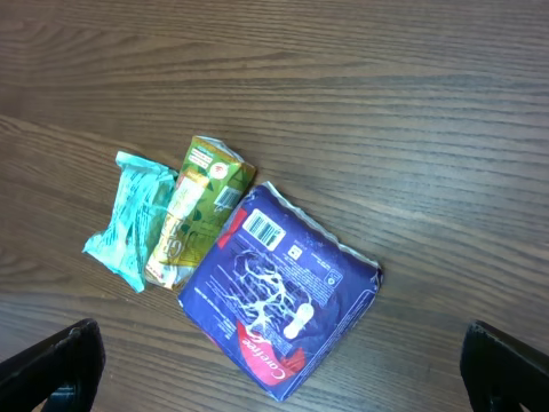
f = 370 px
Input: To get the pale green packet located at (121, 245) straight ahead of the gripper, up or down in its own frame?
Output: For pointing at the pale green packet located at (121, 245), the required vertical shift in the gripper's own frame is down.
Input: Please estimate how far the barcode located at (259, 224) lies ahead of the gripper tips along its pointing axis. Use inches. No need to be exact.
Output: The along-axis distance from the fingertips to the barcode located at (259, 224) works out to 7 in.
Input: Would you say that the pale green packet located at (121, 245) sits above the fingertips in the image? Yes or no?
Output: Yes.
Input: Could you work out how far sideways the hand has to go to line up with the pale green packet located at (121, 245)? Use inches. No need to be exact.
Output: Seen from the wrist camera, the pale green packet located at (121, 245) is offset from the fingertips by 6 in left.
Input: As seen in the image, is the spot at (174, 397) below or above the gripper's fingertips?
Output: The spot at (174, 397) appears below the gripper's fingertips in the image.
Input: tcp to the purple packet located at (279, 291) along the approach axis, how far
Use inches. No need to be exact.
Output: The approach depth from the fingertips to the purple packet located at (279, 291) is about 6 in.
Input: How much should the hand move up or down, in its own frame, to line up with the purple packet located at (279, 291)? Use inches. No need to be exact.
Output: In the gripper's own frame, the vertical correction needed to align with the purple packet located at (279, 291) is 4 in down.
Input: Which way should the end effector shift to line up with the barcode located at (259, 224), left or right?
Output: Horizontally, the barcode located at (259, 224) is offset from the gripper to the left.
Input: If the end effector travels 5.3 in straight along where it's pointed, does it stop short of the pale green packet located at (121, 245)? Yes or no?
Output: Yes
